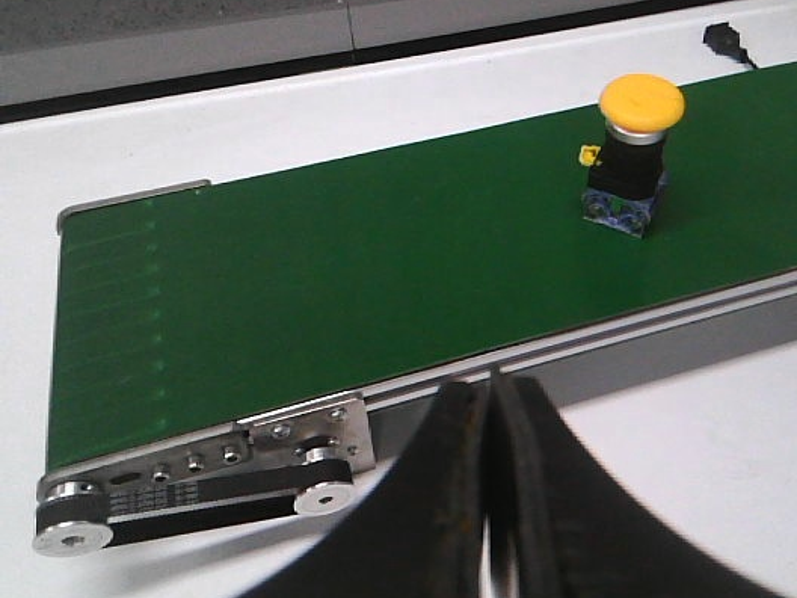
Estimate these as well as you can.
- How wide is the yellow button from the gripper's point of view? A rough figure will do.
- 4cm
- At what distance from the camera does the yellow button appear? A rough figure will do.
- 33cm
